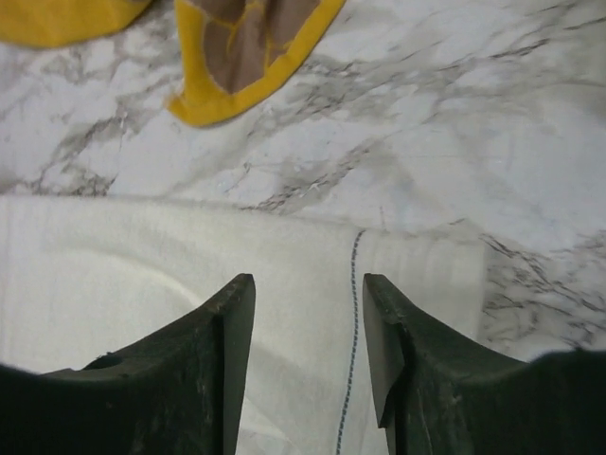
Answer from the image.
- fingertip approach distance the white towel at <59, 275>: 12.3 centimeters
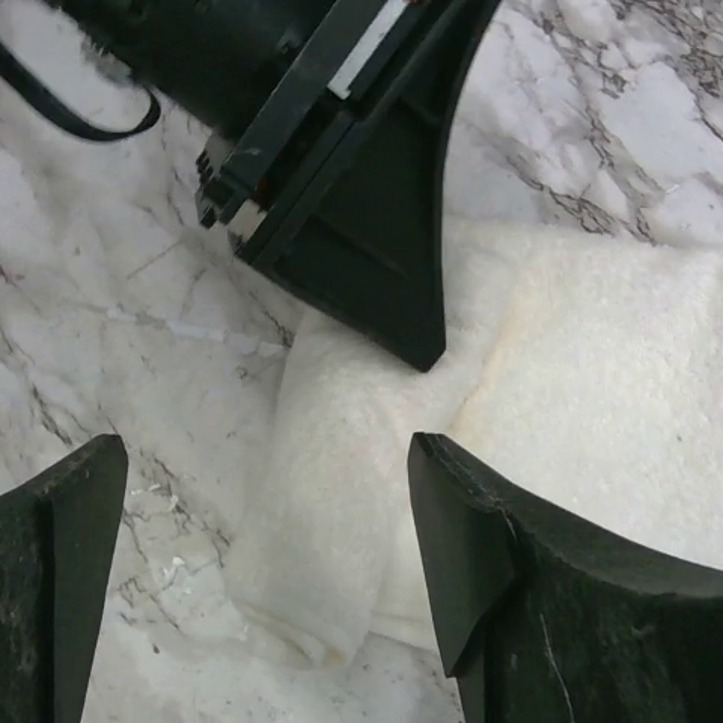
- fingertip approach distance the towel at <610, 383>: 7.5 centimeters
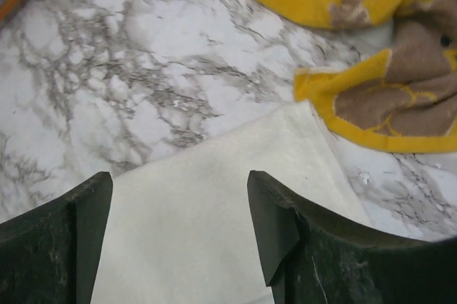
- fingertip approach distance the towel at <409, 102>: 11.6 centimeters
